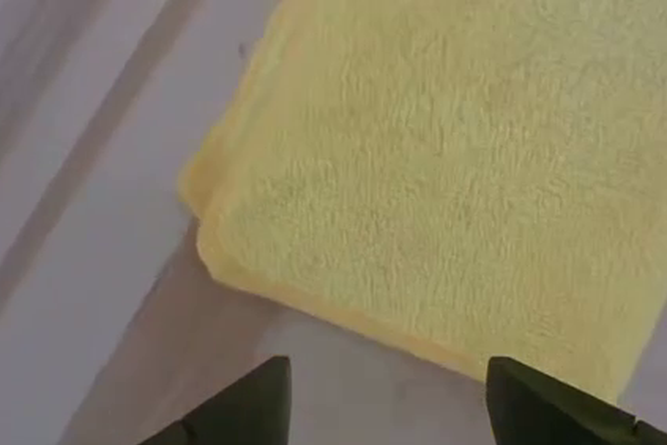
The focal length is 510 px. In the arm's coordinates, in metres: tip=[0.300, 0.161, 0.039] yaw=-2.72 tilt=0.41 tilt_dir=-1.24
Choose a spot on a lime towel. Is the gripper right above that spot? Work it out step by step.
Lime towel: at (450, 175)
Spot straight below the gripper: (369, 353)
Error right in the picture ~ 0.026 m
Error up in the picture ~ 0.056 m
Picture right, in the arm's axes = (cos(yaw), sin(yaw)) = (cos(-2.72), sin(-2.72)) = (-0.912, -0.409)
Picture up, in the arm's axes = (-sin(yaw), cos(yaw)) = (0.409, -0.912)
Move = error right * picture right + error up * picture up = 0.026 * (-0.912, -0.409) + 0.056 * (0.409, -0.912) = (-0.001, -0.062) m
Target = tip + move = (0.300, 0.161) + (-0.001, -0.062) = (0.299, 0.099) m
Distance to move = sqrt((-0.001)**2 + (-0.062)**2) = 0.062 m
Lined up (within 0.02 m)? 0.062 >= 0.02, so no
